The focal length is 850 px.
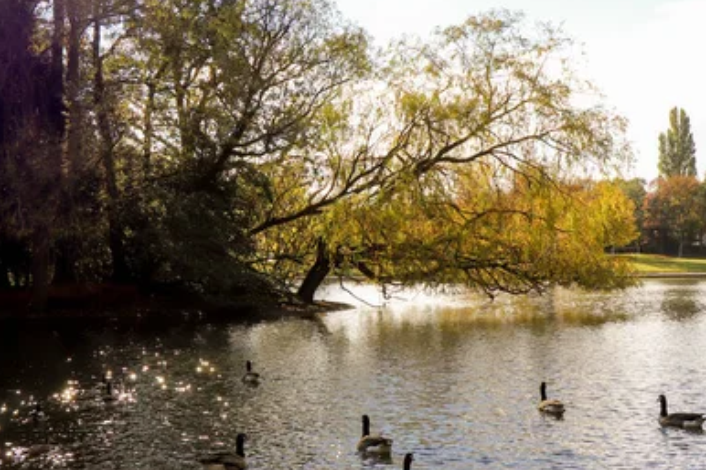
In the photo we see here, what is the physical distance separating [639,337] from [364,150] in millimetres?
18671

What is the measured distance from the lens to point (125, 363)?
93.0ft

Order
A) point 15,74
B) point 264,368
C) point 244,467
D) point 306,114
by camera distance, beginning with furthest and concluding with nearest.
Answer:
point 306,114 > point 15,74 > point 264,368 > point 244,467

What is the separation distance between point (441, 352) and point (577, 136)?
56.9 ft

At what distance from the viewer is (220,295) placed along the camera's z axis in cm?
4505

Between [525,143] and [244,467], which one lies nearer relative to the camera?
[244,467]

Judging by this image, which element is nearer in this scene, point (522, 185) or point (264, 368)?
point (264, 368)

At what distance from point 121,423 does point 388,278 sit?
3061cm

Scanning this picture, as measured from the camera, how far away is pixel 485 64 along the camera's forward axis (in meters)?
44.5

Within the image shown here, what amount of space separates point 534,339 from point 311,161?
1853 centimetres

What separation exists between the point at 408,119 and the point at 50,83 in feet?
60.8

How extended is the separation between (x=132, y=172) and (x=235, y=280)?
25.4 ft

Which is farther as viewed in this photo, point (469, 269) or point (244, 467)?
point (469, 269)

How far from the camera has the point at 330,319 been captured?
4484 centimetres

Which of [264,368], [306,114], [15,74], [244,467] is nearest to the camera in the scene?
[244,467]

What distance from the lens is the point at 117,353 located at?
99.7 feet

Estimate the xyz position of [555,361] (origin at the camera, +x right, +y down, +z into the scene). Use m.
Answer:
(6.65, 4.15, 28.21)

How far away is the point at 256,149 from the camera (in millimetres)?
47282

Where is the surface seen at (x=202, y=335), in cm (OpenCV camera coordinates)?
(-654, 435, 3645)

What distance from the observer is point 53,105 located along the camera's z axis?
135ft

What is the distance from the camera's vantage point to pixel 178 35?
43.3 m

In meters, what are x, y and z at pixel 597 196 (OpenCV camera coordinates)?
(13.23, -2.09, 46.48)

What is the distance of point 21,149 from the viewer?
126ft
